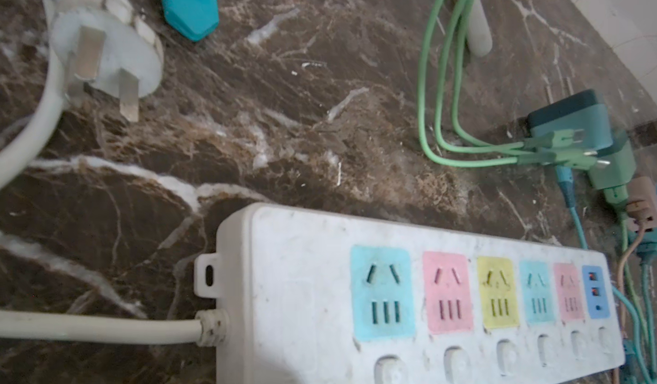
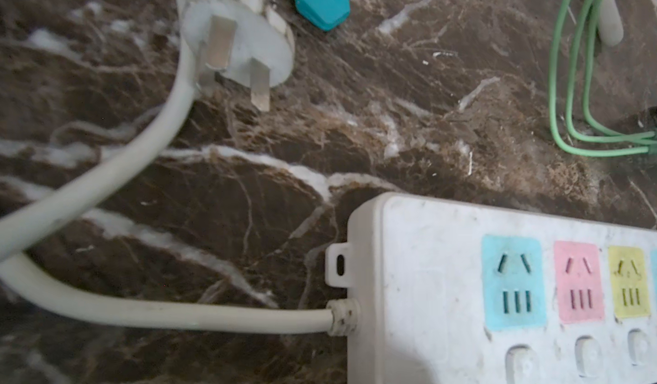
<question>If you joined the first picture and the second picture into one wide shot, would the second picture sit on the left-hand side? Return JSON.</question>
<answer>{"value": "yes"}</answer>
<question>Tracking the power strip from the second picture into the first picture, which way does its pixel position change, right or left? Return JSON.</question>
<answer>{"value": "left"}</answer>
